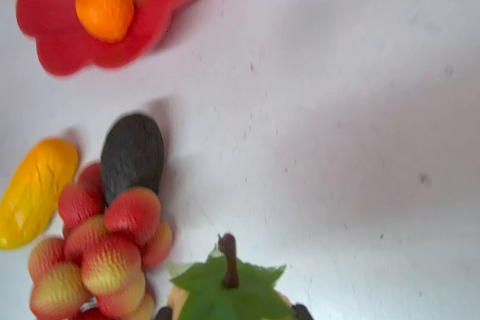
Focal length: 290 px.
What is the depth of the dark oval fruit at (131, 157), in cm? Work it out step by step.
True size ≈ 5.2 cm
Endpoints: (100, 161), (164, 154)
Size in pixels = √((164 − 100)² + (161 − 154)²) = 64 px
Distance from the camera = focal length × true size ÷ size in pixels = 290 × 5.2 ÷ 64 = 23.6 cm
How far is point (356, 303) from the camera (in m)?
0.202
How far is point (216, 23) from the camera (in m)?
0.278
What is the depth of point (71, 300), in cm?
19.7
